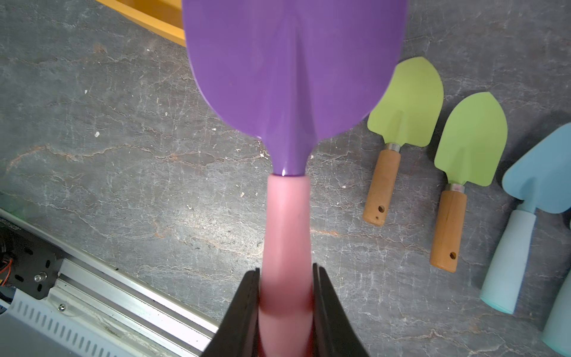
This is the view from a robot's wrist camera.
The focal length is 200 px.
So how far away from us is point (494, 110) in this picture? 23.0 centimeters
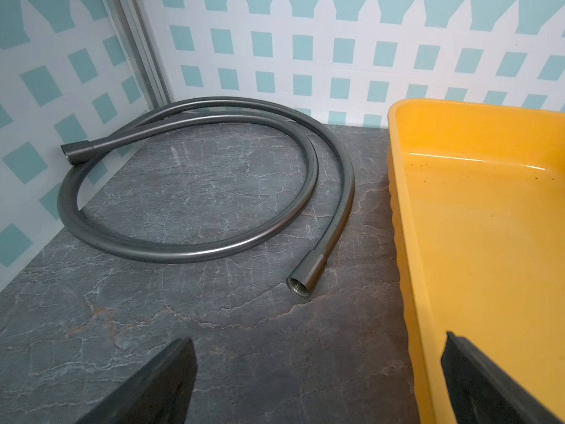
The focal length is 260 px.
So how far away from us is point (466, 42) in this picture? 32.4 centimeters
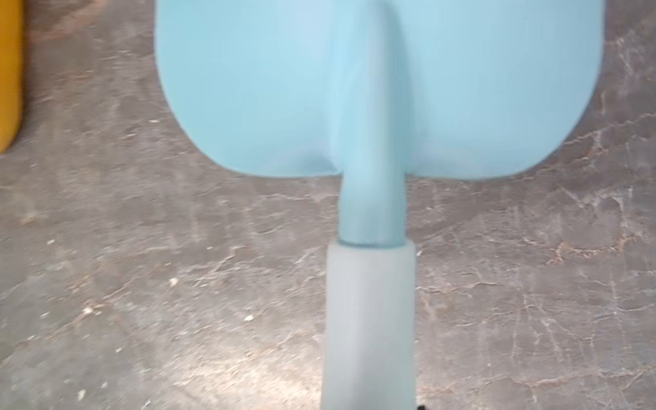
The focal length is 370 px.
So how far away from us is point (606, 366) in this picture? 18.6 centimeters
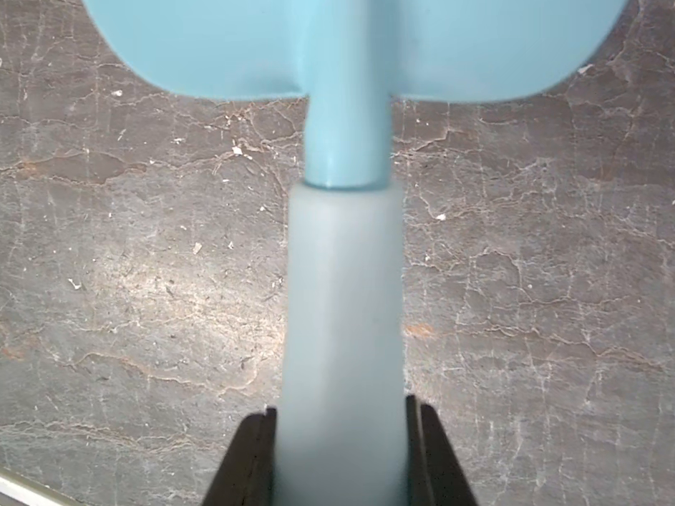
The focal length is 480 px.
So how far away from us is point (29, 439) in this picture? 29.8 centimeters
